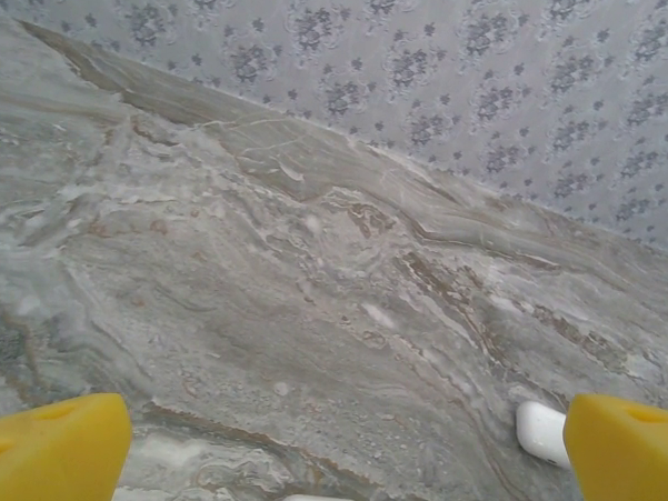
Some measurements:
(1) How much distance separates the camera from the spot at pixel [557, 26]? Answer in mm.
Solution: 462 millimeters
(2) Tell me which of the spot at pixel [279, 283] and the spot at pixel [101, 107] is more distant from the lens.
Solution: the spot at pixel [101, 107]
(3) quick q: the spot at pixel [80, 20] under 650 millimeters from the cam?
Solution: yes
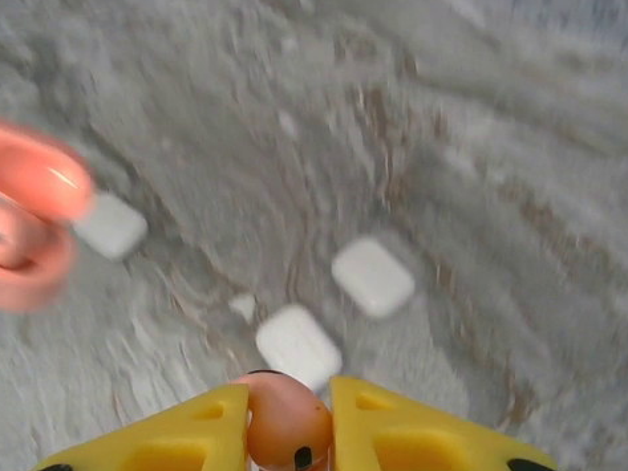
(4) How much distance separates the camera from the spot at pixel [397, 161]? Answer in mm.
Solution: 452 millimeters
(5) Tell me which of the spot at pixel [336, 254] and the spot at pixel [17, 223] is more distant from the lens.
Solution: the spot at pixel [336, 254]
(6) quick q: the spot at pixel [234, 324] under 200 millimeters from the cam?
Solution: no
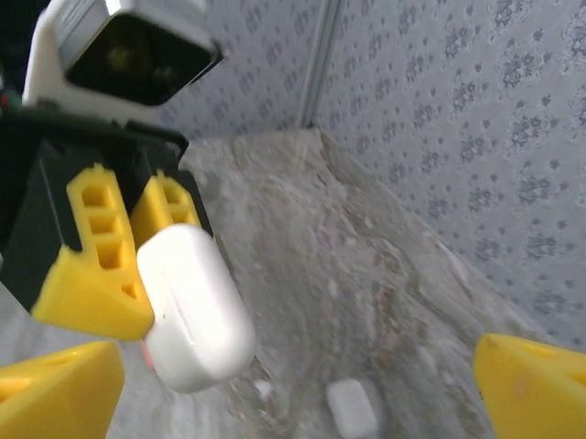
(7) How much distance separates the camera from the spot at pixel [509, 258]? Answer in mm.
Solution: 574 millimeters
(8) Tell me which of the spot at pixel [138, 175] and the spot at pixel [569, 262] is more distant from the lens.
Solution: the spot at pixel [569, 262]
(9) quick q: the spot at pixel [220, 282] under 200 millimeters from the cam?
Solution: yes
